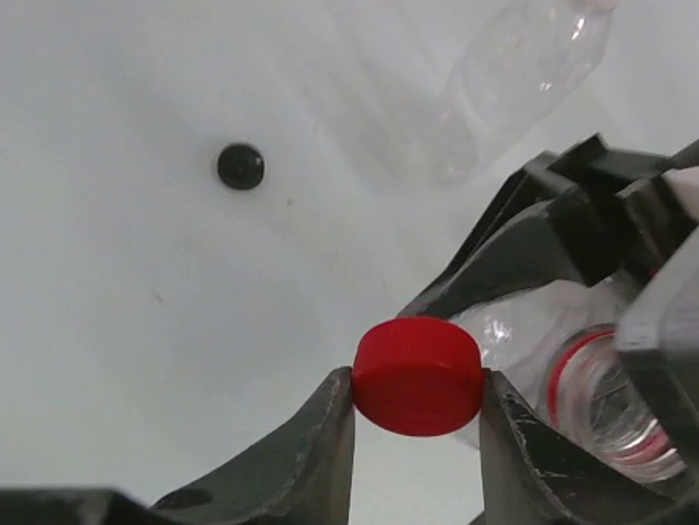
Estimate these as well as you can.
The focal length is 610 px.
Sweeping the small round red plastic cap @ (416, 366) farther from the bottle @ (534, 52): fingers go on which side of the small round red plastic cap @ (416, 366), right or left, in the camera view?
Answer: Right
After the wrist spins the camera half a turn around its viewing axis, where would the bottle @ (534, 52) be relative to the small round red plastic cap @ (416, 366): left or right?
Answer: Left
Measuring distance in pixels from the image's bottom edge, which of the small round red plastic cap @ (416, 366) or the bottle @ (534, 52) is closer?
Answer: The small round red plastic cap
